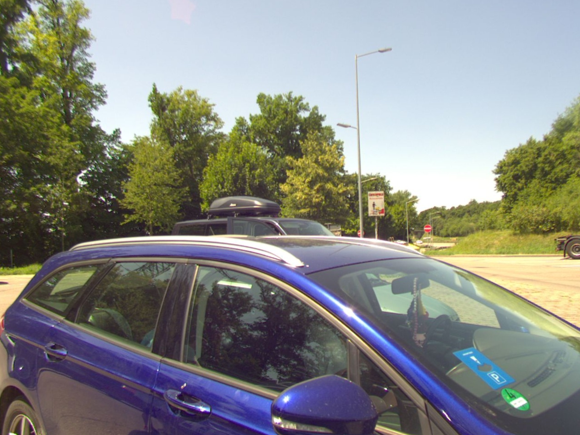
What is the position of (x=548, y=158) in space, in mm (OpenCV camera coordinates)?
(25514, -5672, 45264)

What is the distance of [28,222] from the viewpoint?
2684 centimetres

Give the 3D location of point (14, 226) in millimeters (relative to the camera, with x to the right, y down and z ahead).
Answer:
(-17408, 552, 28923)

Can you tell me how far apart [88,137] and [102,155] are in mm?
4291

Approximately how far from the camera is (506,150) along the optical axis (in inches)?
2048

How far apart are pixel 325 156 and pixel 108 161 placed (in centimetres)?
2355

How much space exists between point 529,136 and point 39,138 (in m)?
45.5

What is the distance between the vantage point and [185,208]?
4606 cm

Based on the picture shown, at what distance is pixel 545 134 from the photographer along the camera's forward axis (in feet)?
163

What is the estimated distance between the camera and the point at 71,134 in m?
35.0

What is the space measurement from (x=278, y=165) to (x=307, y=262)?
67280 mm

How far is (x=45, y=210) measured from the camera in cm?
2599

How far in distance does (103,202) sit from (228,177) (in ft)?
47.6

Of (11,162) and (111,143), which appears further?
(111,143)

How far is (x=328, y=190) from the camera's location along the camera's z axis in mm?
23959

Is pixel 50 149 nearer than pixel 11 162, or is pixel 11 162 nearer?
pixel 11 162

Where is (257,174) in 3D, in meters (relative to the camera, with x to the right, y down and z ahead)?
(-2.50, -3.21, 35.02)

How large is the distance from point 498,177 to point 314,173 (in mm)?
33997

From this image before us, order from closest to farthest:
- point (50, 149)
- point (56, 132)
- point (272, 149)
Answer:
point (50, 149), point (56, 132), point (272, 149)

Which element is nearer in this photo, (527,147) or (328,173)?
(328,173)

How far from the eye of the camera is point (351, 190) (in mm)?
23995

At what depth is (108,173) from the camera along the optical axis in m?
38.8

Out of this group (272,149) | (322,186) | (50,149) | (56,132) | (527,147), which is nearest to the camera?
(322,186)
